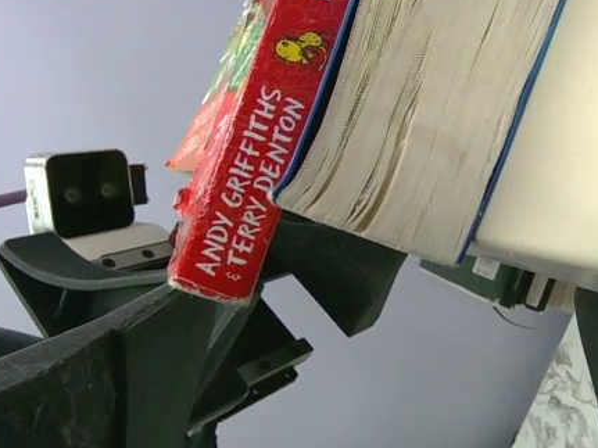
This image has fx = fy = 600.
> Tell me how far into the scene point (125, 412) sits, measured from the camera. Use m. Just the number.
0.110
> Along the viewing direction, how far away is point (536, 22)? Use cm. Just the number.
10.1
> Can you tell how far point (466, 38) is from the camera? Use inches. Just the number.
4.1
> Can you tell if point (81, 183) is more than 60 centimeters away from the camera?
nope
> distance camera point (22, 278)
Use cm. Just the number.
25.6
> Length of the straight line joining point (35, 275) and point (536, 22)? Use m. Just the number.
0.212
